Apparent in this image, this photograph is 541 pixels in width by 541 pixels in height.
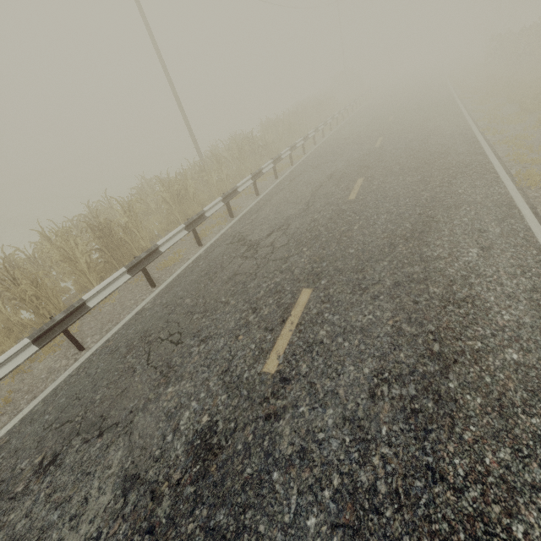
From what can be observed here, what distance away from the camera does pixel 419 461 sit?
247cm

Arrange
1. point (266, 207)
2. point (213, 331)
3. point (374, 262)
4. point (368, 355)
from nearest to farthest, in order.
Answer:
point (368, 355) < point (213, 331) < point (374, 262) < point (266, 207)

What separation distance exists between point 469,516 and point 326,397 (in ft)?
4.72

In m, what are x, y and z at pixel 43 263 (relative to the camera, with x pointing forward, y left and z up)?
(8.27, 6.94, 0.22)

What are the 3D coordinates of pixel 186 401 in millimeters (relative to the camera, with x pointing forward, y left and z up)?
(3559, 1107, -1718)

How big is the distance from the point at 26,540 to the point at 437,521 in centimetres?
386

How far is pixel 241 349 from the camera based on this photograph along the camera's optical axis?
4.06 metres

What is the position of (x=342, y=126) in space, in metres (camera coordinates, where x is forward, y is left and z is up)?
(19.11, -5.11, 10.18)

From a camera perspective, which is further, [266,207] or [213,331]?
[266,207]

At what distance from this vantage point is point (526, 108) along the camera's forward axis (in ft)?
38.8

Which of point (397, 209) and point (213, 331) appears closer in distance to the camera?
point (213, 331)

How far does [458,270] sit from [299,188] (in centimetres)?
652

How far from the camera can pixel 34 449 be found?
3576 millimetres

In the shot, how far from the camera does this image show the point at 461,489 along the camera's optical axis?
7.43 feet

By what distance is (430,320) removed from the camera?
372 centimetres

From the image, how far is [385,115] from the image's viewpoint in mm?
18094

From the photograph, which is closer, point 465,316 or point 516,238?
point 465,316

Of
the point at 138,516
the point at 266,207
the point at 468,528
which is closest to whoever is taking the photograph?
the point at 468,528

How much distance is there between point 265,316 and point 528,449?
3.30m

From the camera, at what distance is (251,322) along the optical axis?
4504 mm

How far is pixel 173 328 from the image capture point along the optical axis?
4930 mm

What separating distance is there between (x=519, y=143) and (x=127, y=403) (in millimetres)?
12897
